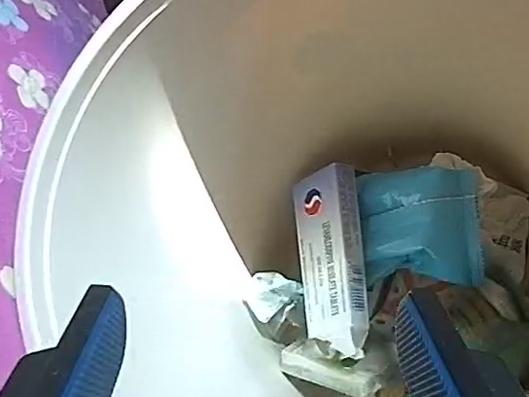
1. Can you see a white medicine box?
Yes
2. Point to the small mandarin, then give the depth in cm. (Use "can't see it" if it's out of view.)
can't see it
